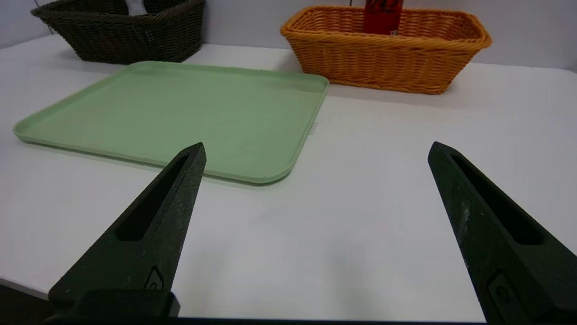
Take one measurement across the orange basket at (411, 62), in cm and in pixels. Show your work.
Physical size ≈ 25.3 cm
Edges: (291, 46), (476, 53)
Apparent size = √((476 − 291)² + (53 − 46)²) = 185 px
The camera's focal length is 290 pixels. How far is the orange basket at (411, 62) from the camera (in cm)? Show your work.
Depth = focal length × physical size ÷ apparent size = 290 × 25.3 ÷ 185 = 39.7 cm
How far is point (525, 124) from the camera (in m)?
0.38
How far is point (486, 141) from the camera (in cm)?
34.8
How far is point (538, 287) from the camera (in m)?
0.06
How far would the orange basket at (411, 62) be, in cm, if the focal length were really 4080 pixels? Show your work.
Depth = focal length × physical size ÷ apparent size = 4080 × 25.3 ÷ 185 = 558.0 cm
